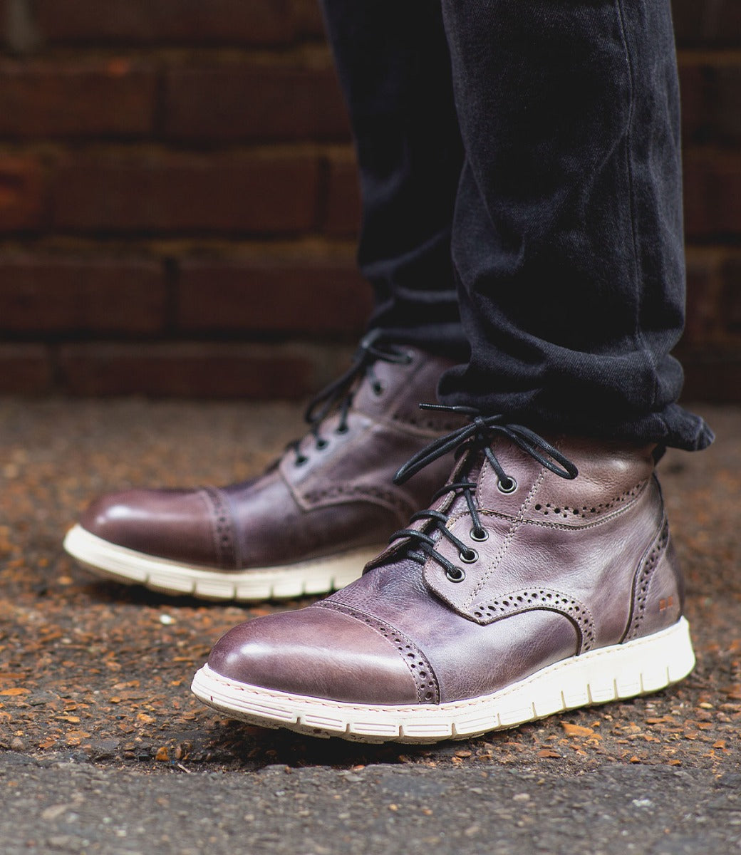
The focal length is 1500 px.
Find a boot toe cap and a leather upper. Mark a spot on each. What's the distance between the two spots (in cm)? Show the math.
Boot toe cap: pixel (315, 658), depth ≈ 70.5 cm
Leather upper: pixel (504, 593), depth ≈ 75.3 cm
Offset in the image plane ≈ 9.7 cm
Depth offset = 75.3 - 70.5 = 4.8 cm
Distance = √(offset in the image plane² + depth offset²) = √(9.7² + 4.8²) = 10.8 cm
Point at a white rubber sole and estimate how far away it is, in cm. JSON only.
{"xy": [468, 714], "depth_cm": 72.6}
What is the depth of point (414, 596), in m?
0.746
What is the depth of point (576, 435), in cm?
77.6
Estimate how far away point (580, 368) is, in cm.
74.5
